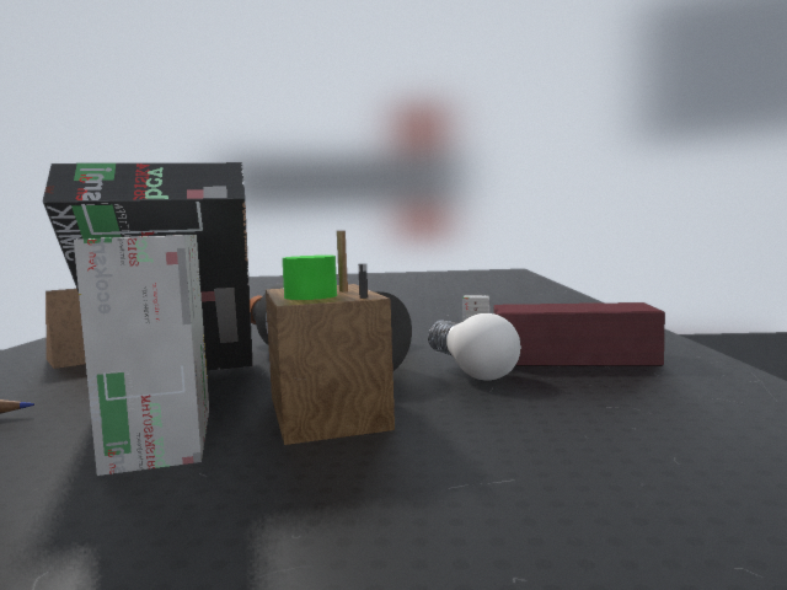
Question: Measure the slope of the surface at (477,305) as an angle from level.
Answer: About 90 deg.

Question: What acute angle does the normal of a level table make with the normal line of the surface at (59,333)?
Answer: About 90 deg.

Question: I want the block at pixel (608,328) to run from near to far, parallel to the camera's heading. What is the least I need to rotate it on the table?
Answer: About 83 deg.

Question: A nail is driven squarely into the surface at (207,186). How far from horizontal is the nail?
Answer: About 46 deg.

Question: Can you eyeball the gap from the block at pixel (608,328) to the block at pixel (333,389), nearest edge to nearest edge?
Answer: About 116 mm.

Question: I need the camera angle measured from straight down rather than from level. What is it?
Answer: About 83 deg.

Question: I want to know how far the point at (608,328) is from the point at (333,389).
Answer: About 237 mm.

